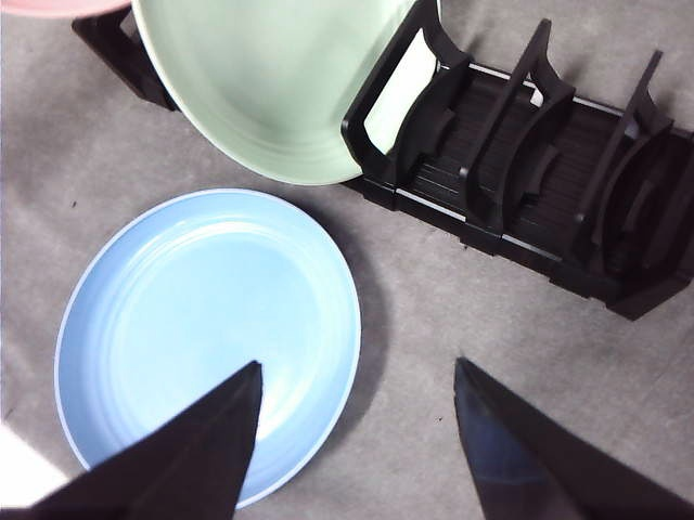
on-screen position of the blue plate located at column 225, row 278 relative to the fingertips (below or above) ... above
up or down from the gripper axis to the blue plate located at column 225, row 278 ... down
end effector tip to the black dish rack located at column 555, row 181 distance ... 23.7 cm
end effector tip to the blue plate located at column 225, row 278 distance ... 22.7 cm
